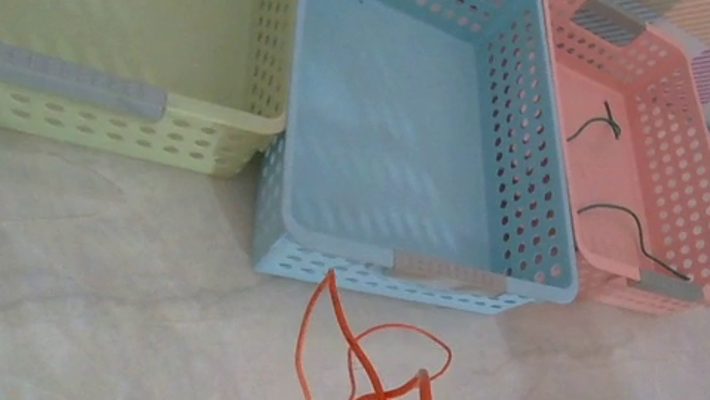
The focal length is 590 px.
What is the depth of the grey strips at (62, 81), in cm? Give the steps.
Actual size ≈ 1.7 cm
Edges: (58, 97), (68, 61)
Size in the image = √((68 - 58)² + (97 - 61)²) = 37 px
Distance = focal length · actual size / size in the image = 590 · 1.7 / 37 = 27.1 cm
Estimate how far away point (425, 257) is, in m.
0.332
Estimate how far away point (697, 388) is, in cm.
56.3
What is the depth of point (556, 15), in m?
0.565
